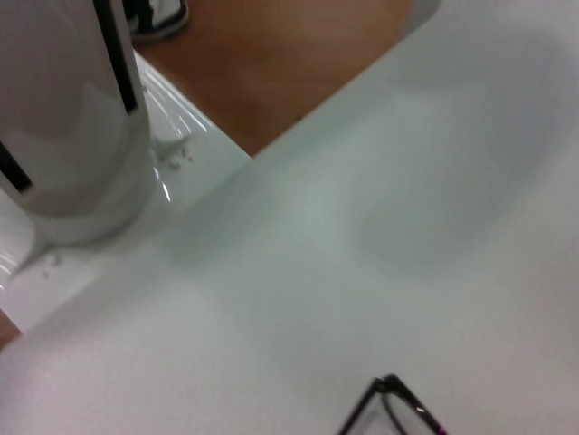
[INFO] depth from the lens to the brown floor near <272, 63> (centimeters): 101.2
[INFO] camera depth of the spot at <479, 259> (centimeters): 29.4
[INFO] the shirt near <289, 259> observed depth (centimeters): Shirt not visible
